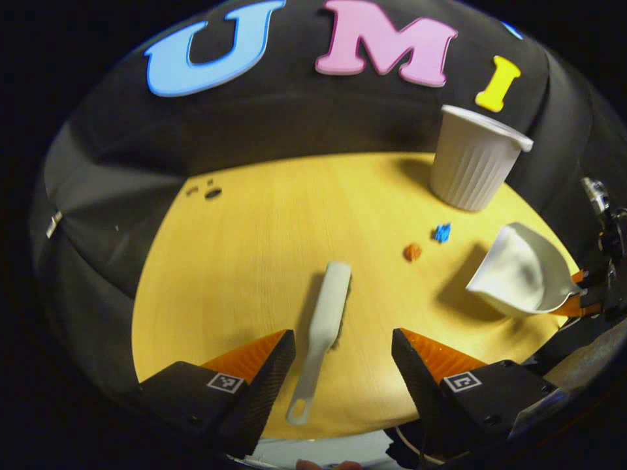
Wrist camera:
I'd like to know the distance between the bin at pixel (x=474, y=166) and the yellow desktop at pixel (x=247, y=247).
Roughly 48.8 cm
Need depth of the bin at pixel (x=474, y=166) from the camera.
Roughly 31.6 cm
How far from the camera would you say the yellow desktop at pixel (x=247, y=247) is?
Roughly 36.5 cm
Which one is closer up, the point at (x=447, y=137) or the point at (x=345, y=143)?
The point at (x=447, y=137)
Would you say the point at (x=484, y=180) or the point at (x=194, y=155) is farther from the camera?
The point at (x=194, y=155)
